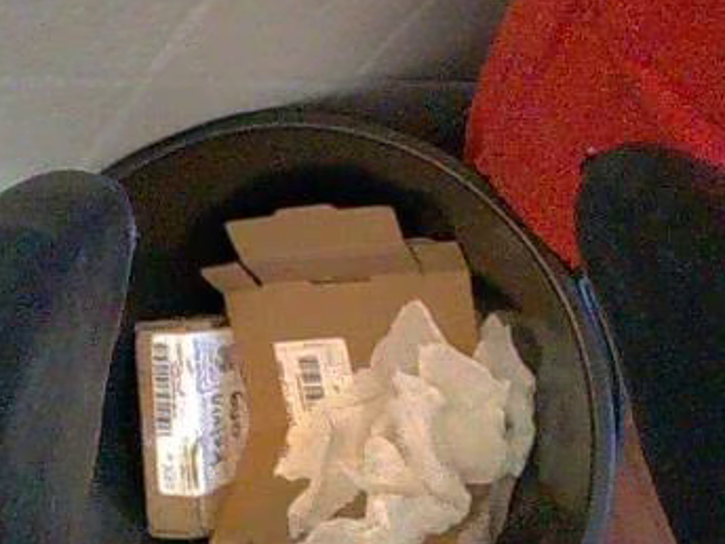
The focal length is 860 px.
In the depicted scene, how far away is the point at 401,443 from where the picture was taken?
1.662 ft

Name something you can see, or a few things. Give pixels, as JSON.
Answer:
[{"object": "bin", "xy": [576, 389]}]

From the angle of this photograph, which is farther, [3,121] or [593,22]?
[3,121]

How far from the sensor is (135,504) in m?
0.512

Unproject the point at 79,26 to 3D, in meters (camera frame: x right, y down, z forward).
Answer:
(-0.097, -0.084, 0.288)

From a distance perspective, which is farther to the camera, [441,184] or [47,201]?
[441,184]

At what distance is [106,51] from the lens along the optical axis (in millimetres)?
313

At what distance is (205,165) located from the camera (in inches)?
17.08

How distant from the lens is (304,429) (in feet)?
1.790

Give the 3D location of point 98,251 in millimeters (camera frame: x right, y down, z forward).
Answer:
(-26, -2, 85)

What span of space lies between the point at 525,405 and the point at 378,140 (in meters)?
0.175

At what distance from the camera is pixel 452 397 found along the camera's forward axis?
50.4cm

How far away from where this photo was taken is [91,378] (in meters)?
0.085

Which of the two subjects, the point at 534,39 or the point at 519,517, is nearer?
the point at 534,39

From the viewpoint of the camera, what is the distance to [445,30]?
0.412 m

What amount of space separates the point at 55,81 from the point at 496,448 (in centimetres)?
30.4

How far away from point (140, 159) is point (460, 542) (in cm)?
26.3
